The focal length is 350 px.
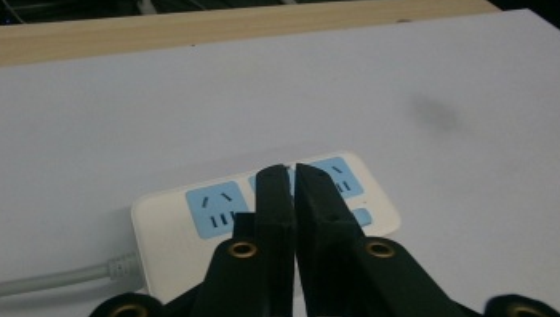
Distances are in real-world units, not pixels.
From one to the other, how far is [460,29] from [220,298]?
1.856ft

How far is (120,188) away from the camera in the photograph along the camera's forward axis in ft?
0.78

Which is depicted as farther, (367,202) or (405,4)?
(405,4)

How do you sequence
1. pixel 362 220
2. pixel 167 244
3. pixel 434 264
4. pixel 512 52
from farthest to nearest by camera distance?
pixel 512 52
pixel 434 264
pixel 362 220
pixel 167 244

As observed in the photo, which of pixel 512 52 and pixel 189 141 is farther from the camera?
pixel 512 52

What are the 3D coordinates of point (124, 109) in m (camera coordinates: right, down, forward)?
(-0.130, -0.041, 0.282)

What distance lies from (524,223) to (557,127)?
0.17m

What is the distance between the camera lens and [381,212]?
0.781 ft

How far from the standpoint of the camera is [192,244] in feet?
0.63

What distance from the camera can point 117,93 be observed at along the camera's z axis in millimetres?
291

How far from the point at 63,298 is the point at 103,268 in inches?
1.01

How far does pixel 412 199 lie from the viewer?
294 mm

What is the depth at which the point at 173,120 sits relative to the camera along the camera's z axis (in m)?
0.29

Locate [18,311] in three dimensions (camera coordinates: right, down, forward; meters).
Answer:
(-0.143, 0.084, 0.177)

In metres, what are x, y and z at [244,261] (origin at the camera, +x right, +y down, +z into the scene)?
(-0.007, 0.020, 0.066)

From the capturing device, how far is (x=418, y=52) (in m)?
0.45

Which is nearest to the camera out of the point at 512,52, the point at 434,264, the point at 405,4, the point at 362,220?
the point at 362,220

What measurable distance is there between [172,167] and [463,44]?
430 mm

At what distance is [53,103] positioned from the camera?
0.882 feet

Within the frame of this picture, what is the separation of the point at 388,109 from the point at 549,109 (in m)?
0.22

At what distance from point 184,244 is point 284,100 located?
0.19 meters

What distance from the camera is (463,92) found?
16.26 inches

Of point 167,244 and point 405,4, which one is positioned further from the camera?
point 405,4
